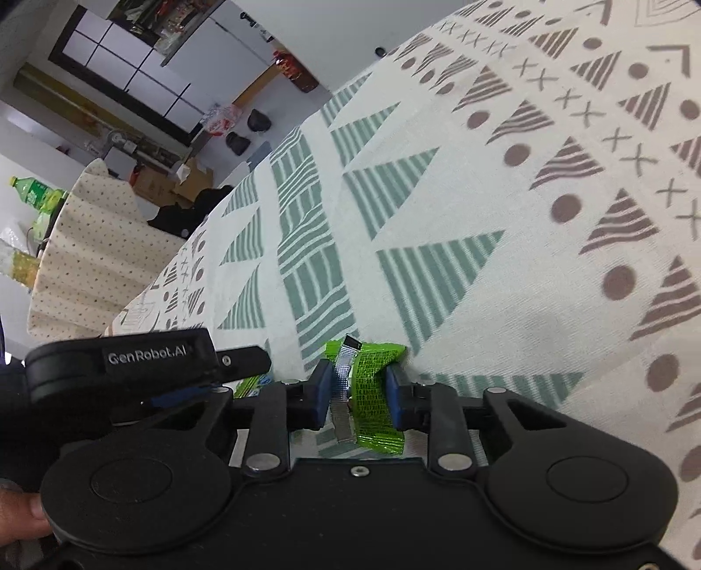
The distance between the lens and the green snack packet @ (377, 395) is 12.5 cm.
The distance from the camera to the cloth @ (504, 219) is 15.8 cm.
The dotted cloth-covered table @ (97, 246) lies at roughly 60.2 cm from the camera.
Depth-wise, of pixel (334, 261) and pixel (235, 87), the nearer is pixel (334, 261).
